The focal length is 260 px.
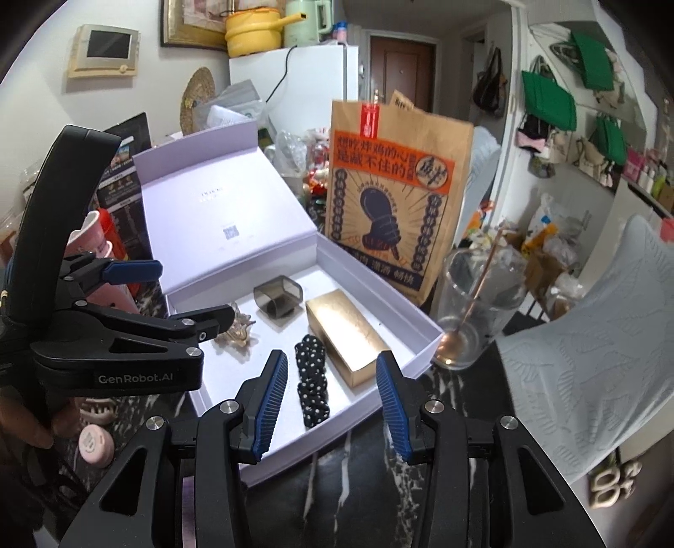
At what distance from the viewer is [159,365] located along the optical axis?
0.090m

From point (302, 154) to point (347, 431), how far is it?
0.477 m

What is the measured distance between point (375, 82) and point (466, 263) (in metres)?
3.821

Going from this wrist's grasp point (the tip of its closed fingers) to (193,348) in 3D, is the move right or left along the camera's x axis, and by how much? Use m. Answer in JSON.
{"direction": "left", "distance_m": 0.063}

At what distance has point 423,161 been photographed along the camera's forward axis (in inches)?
8.72

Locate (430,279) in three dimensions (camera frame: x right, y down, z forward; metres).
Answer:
(0.118, -0.010, 0.295)

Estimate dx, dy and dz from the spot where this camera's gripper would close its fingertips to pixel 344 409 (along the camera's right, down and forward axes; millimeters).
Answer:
(8, 53, 47)

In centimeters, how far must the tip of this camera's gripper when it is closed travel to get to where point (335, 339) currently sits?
11.7

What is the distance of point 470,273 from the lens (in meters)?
0.247

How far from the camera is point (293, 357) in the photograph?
274mm

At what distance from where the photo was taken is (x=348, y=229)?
0.326m

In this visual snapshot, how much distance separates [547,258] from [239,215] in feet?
6.011

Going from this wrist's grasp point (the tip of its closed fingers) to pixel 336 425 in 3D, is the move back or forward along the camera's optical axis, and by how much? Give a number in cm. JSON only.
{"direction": "forward", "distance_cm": 5.9}

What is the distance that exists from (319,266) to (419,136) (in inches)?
9.26

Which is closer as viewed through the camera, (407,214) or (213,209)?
(407,214)

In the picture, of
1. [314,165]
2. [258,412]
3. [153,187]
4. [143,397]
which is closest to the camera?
[258,412]

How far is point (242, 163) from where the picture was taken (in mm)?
384

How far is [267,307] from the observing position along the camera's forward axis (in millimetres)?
307

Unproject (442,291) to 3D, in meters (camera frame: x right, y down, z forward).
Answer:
(0.101, 0.004, 0.222)

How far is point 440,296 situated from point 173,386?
22.3cm

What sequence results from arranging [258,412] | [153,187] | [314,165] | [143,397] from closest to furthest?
[258,412] → [143,397] → [153,187] → [314,165]

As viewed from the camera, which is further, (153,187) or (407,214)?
(153,187)

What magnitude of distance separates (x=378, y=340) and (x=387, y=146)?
0.644ft

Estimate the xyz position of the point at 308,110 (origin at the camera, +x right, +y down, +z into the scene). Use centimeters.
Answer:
(-9.2, -68.2, 82.6)

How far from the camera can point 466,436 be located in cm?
6.2

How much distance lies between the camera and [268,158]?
17.48 inches

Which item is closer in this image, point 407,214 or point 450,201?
point 450,201
